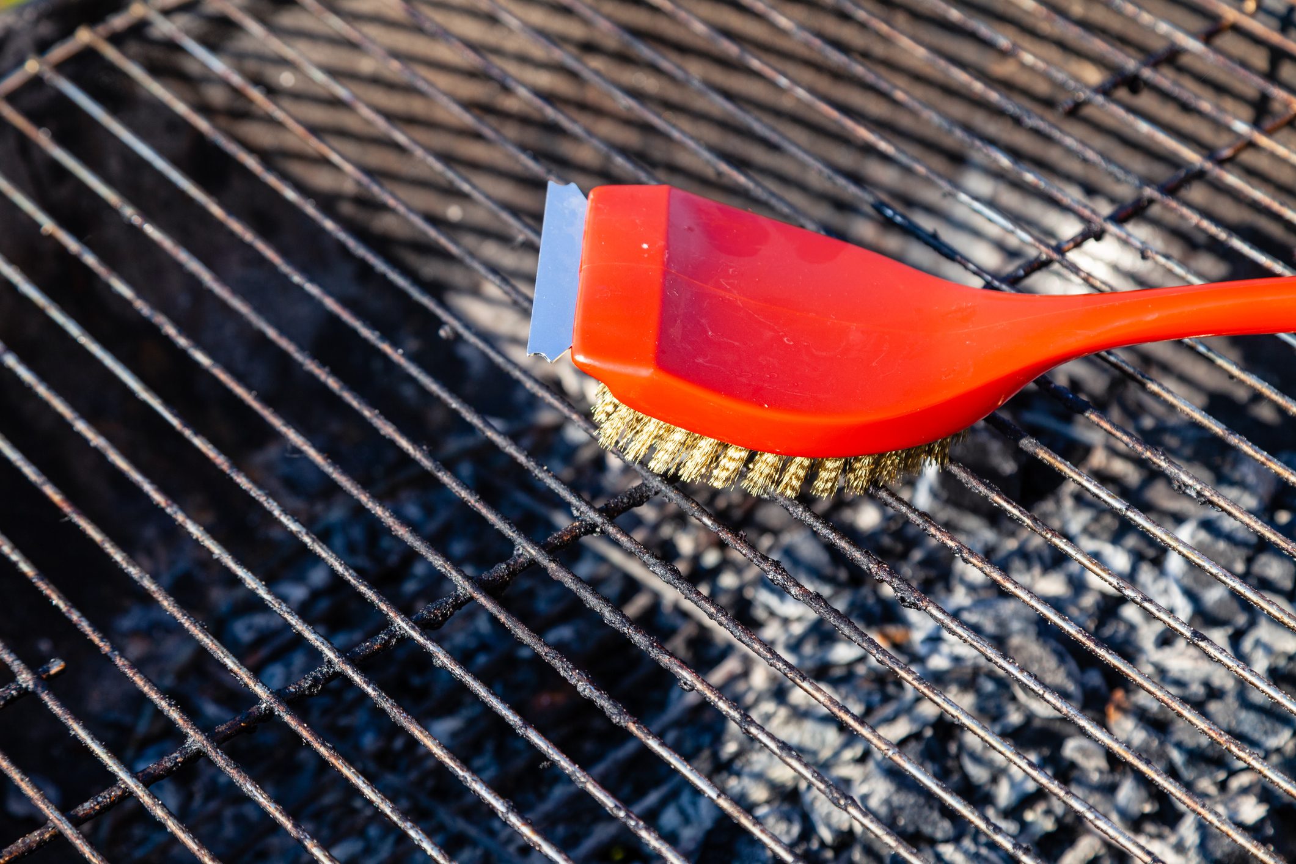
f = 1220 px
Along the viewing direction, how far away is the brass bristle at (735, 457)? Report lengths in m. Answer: 0.330
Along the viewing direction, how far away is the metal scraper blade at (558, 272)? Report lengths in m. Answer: 0.314
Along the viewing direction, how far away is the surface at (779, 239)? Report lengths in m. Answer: 0.325
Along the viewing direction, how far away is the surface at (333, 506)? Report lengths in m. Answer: 0.462
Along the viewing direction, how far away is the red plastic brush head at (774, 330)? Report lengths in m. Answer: 0.311
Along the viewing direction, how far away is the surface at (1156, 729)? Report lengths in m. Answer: 0.370
